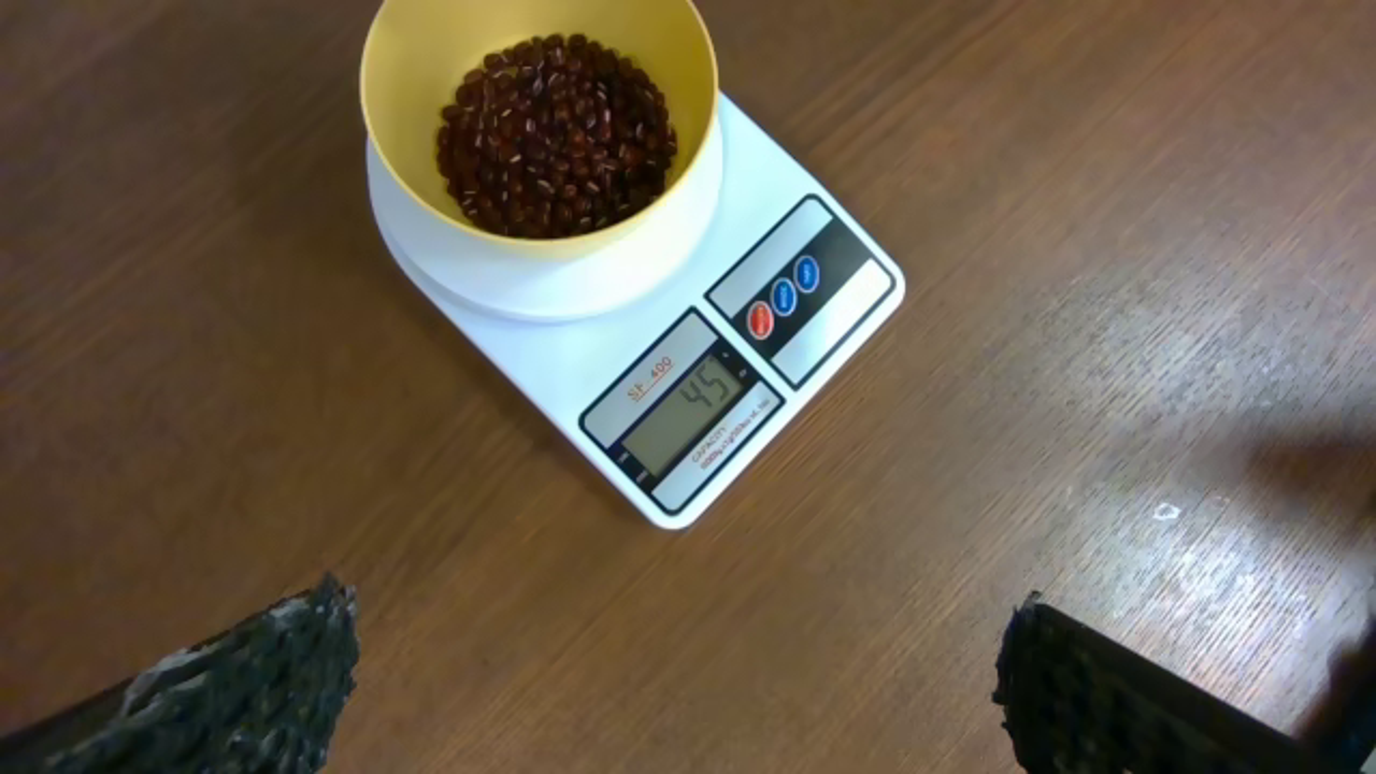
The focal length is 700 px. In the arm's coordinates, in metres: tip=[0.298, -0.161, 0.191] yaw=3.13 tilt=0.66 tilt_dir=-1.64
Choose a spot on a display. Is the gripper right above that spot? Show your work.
Display: at (704, 394)
Where the gripper would land: (667, 564)
Error right in the image ≈ 0.014 m
Error up in the image ≈ 0.068 m
Image right, in the arm's axes = (cos(yaw), sin(yaw)) = (cos(3.13), sin(3.13)) = (-1.000, 0.012)
Image up, in the arm's axes = (-sin(yaw), cos(yaw)) = (-0.012, -1.000)
Move = error right × image right + error up × image up = 0.014 × (-1.000, 0.012) + 0.068 × (-0.012, -1.000) = (-0.015, -0.068) m
Goal = tip + move = (0.298, -0.161) + (-0.015, -0.068) = (0.283, -0.229) m
Length of the move = √((-0.015)² + (-0.068)²) = 0.070 m
Lined up (within 0.02 m)? 0.070 ≥ 0.02, so no
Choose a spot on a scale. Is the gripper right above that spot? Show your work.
Scale: at (671, 340)
Where the gripper would land: (667, 564)
Error right in the image ≈ 0.001 m
Error up in the image ≈ 0.090 m
Image right, in the arm's axes = (cos(yaw), sin(yaw)) = (cos(3.13), sin(3.13)) = (-1.000, 0.012)
Image up, in the arm's axes = (-sin(yaw), cos(yaw)) = (-0.012, -1.000)
Move = error right × image right + error up × image up = 0.001 × (-1.000, 0.012) + 0.090 × (-0.012, -1.000) = (-0.002, -0.090) m
Goal = tip + move = (0.298, -0.161) + (-0.002, -0.090) = (0.296, -0.251) m
Length of the move = √((-0.002)² + (-0.090)²) = 0.090 m
Lined up (within 0.02 m)? 0.090 ≥ 0.02, so no
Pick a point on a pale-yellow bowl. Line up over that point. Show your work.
Pale-yellow bowl: at (433, 35)
Where the gripper would land: (667, 564)
Error right in the image ≈ -0.088 m
Error up in the image ≈ 0.191 m
Image right, in the arm's axes = (cos(yaw), sin(yaw)) = (cos(3.13), sin(3.13)) = (-1.000, 0.012)
Image up, in the arm's axes = (-sin(yaw), cos(yaw)) = (-0.012, -1.000)
Move = error right × image right + error up × image up = -0.088 × (-1.000, 0.012) + 0.191 × (-0.012, -1.000) = (0.086, -0.192) m
Goal = tip + move = (0.298, -0.161) + (0.086, -0.192) = (0.384, -0.353) m
Length of the move = √(0.086² + (-0.192)²) = 0.210 m
Already lined up (within 0.02 m)? 0.210 ≥ 0.02, so no
